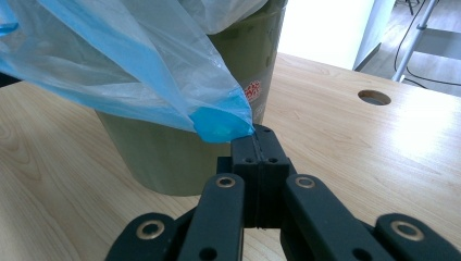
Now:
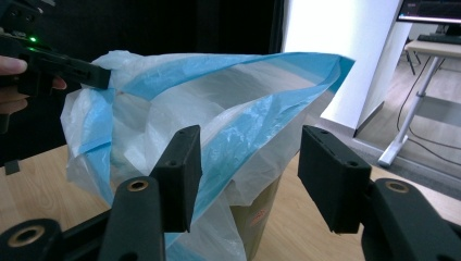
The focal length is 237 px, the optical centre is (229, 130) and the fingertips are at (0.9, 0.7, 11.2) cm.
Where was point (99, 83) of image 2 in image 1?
out of view
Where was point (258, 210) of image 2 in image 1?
[250, 80]
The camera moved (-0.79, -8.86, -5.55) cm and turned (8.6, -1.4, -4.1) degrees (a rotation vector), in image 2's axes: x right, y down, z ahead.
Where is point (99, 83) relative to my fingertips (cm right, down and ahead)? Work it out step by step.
In image 1: out of view, so can't triangulate
Estimated depth: about 26.3 cm
Right of the camera: about -14.6 cm
Down from the camera: about -5.2 cm
Offset = (right, down, depth) - fingertips = (-14.6, -5.2, 26.3) - (0.9, 0.7, 11.2) = (-15.5, -5.9, 15.1) cm
Between the fingers? no
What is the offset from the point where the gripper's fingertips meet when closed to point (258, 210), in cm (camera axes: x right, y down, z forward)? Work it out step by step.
In image 1: (250, 80)
Lens distortion: small
Without the rotation = (250, 80) rotated by (-8.6, 1.4, 4.1) degrees = (258, 118)
Disparity in y = 118 - 210 = -92 px
Pixels from centre = 118 - 130 = -12 px
Depth = (focal length * move down - pixels from centre * move ahead) / disparity = (237 * (-8.86) - (-12) * (-5.55)) / (-92) = (-2099.82 - 66.6) / (-92) = -2166.42 / (-92) = 23.5 cm
Right of the camera = (x - centre x) * depth / focal length = (258 - 229) * 23.5 / 237 = 2.9 cm
Down from the camera = (y - centre y) * depth / focal length = (210 - 130) * 23.5 / 237 = 7.9 cm
Offset = (right, down, depth) - fingertips = (2.9, 7.9, 23.5) - (0.9, 0.7, 11.2) = (2.0, 7.2, 12.3) cm
Between the fingers? no
